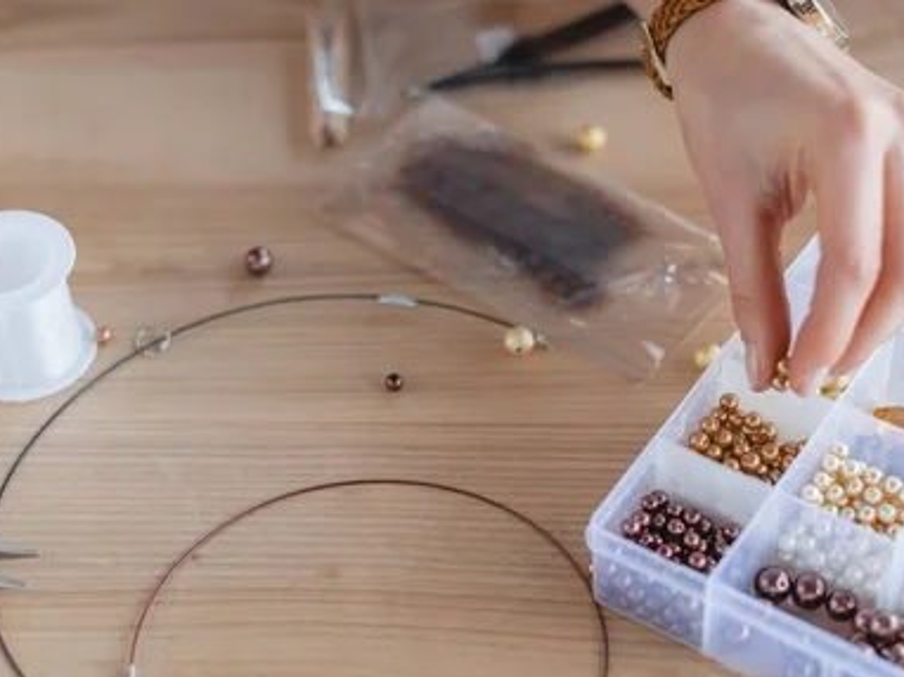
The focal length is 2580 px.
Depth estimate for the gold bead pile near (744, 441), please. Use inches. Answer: 30.8 in.
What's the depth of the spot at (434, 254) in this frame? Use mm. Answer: 864 mm.
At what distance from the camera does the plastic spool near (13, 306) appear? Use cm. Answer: 79.9 cm.
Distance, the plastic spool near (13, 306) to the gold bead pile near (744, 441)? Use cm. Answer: 22.9 cm.
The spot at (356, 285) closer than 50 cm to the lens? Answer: No.
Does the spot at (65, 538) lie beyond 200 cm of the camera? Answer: No.
